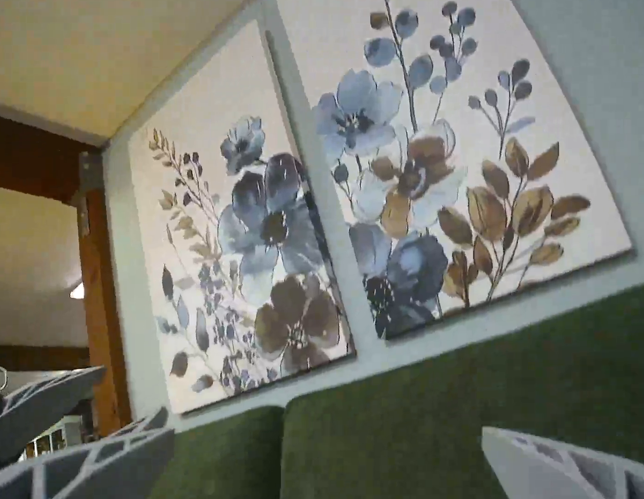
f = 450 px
Prompt: Is the point at (219, 133) more in the foreground than the point at (264, 399)? True or false?
Response: False.

Prompt: Please determine whether the point at (576, 383) is closer to the camera than the point at (244, 131). True or false?
Response: True.

Prompt: Which of the point at (64, 231) and the point at (278, 469) is at the greater distance from the camera?
Response: The point at (64, 231) is further.

Prompt: is the camera less than 0.8 m away from the point at (189, 196)
True or false?
Response: False.

Prompt: How far would I have to move to get from the point at (278, 469) to the point at (244, 131) in a straight line?
Response: roughly 1.11 m

Prompt: How far apart are the point at (189, 196) and the point at (219, 133) in real space, point to point?
Response: Around 0.25 m.

